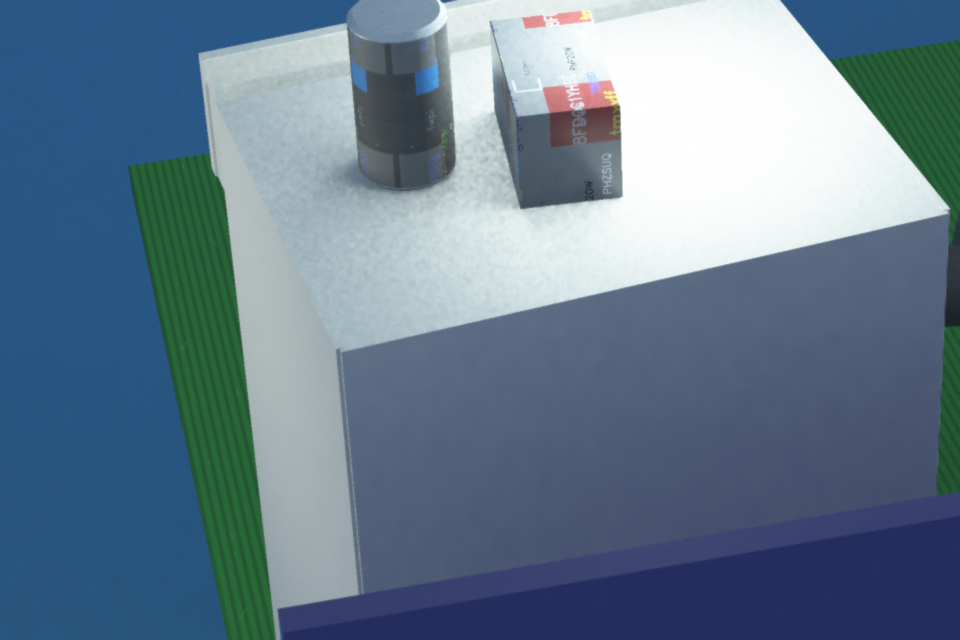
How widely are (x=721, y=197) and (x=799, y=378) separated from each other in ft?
0.431

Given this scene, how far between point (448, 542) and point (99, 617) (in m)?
1.596

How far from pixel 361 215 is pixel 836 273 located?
0.315 metres

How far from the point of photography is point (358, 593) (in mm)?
2080

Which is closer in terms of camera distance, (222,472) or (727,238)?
(727,238)

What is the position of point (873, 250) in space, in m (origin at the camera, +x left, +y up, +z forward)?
(-0.256, 0.045, 2.049)

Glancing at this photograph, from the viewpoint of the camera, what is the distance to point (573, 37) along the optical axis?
2114 millimetres

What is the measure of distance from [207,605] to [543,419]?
1.631 metres

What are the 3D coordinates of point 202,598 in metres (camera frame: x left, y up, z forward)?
(0.319, -0.321, 3.622)

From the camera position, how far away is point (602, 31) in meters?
2.259

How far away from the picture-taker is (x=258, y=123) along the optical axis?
7.156ft

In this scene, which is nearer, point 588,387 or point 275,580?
point 588,387

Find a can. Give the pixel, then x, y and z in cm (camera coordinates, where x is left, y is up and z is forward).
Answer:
(402, 92), at (5.1, 14.9, 205.4)

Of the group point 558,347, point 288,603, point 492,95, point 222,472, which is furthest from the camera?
point 222,472

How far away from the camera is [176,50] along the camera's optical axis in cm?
462.1

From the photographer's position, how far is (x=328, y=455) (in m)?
2.074

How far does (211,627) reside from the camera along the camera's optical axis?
358.0cm

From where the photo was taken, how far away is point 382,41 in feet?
6.668
